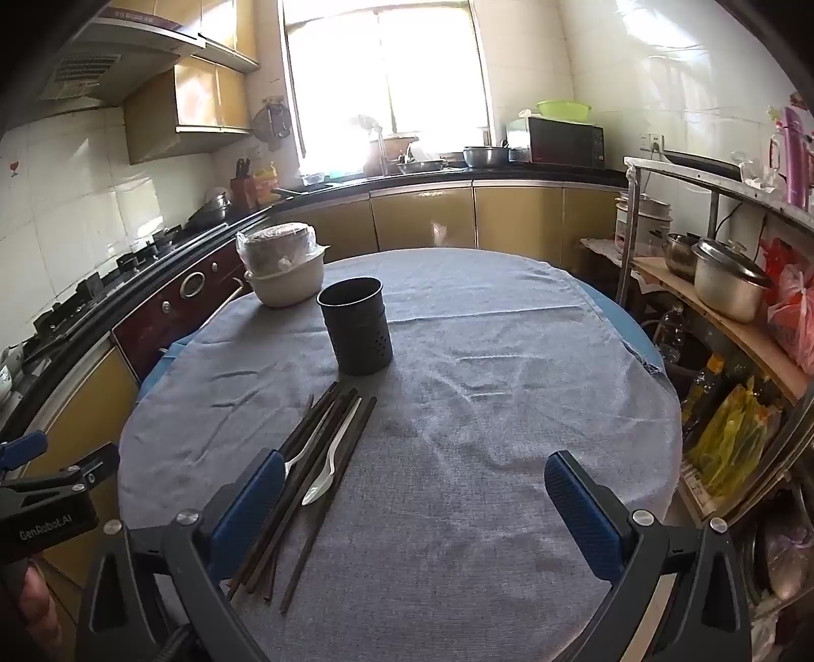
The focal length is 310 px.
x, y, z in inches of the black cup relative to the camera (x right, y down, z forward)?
[-2.6, -2.3, 13.1]
